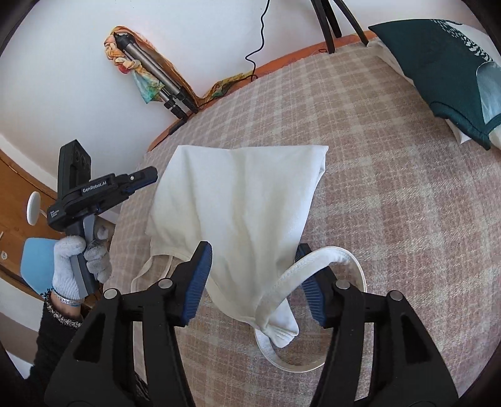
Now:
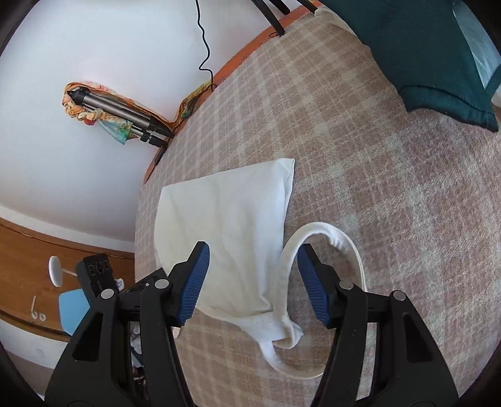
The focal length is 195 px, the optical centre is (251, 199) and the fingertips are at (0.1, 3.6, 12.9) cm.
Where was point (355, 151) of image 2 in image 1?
[383, 150]
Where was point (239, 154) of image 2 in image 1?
[273, 135]
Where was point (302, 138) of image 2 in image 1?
[339, 132]
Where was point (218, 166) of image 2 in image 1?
[248, 141]
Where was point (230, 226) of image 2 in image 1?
[251, 198]
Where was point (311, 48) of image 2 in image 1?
[357, 70]
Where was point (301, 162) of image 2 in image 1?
[336, 149]
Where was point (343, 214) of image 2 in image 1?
[368, 194]
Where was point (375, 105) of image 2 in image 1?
[402, 123]
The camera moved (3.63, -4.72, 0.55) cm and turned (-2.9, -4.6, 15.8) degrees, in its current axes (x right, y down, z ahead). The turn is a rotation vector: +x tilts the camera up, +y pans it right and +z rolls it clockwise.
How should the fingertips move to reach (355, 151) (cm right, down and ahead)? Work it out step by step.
Same point in image 1: (383, 150)
Lens distortion: too large to triangulate
Depth ≈ 12.5 cm
Right of the camera ≈ 7.6 cm
Down from the camera ≈ -3.5 cm
Offset = (right, down, depth) − fingertips = (7.6, -3.5, 12.5) − (0.1, 3.6, 12.9) = (7.5, -7.1, -0.4) cm
Is that point where the fingertips would close? no
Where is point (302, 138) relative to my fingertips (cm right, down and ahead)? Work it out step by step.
Same point in image 1: (339, 132)
Lens distortion: too large to triangulate
Depth ≈ 16.8 cm
Right of the camera ≈ 4.6 cm
Down from the camera ≈ -5.6 cm
Offset = (right, down, depth) − fingertips = (4.6, -5.6, 16.8) − (0.1, 3.6, 12.9) = (4.5, -9.2, 3.9) cm
Is that point where the fingertips would close? no
